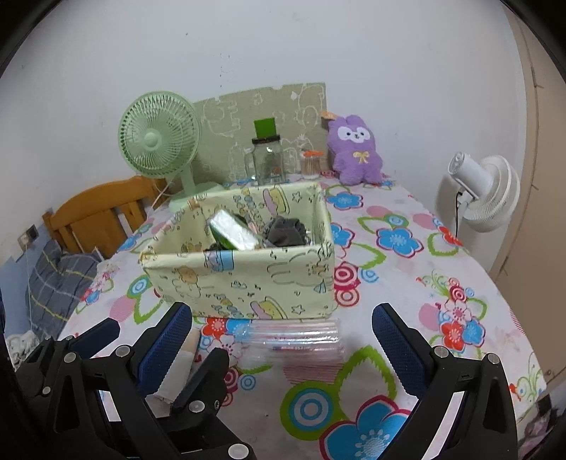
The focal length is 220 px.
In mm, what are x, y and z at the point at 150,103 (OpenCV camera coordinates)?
(-286, -303, 341)

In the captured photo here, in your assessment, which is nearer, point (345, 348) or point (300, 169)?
point (345, 348)

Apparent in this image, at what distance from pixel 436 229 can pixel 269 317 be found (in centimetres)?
32.8

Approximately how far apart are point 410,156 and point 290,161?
41.9cm

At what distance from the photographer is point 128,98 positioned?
0.480 metres

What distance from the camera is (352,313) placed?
0.732ft

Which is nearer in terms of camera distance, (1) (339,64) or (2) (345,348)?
(2) (345,348)

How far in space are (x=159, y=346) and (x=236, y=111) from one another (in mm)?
651

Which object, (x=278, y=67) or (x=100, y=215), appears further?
(x=100, y=215)

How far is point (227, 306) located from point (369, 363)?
0.154 m

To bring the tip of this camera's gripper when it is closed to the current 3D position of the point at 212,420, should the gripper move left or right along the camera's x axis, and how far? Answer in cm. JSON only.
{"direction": "left", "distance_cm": 2.7}

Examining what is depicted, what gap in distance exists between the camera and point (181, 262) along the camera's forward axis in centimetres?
18.2

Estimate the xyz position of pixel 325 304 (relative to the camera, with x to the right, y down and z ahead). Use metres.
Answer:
(0.043, 0.060, 0.205)

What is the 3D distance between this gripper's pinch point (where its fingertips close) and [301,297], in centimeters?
7.5

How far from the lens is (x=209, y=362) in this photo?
0.304 feet

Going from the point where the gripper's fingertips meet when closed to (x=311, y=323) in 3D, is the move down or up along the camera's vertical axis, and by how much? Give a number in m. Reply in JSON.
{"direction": "down", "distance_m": 0.046}

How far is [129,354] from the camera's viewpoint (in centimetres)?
6.2

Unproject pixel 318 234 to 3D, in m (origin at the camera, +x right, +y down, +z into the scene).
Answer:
(0.038, -0.008, 0.223)

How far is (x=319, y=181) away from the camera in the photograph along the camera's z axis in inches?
22.50

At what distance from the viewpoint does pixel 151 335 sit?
0.076m

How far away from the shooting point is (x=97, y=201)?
2.138 ft

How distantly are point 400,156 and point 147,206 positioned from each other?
928 millimetres

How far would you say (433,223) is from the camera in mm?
340

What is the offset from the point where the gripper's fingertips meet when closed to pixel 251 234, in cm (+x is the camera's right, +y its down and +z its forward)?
(-2.8, -4.3, 6.6)

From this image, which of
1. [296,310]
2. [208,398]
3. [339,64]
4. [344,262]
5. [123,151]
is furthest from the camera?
[339,64]

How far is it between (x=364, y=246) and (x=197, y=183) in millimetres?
584

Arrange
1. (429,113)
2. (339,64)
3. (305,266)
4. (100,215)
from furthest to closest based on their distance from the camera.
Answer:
(100,215) > (429,113) > (339,64) > (305,266)
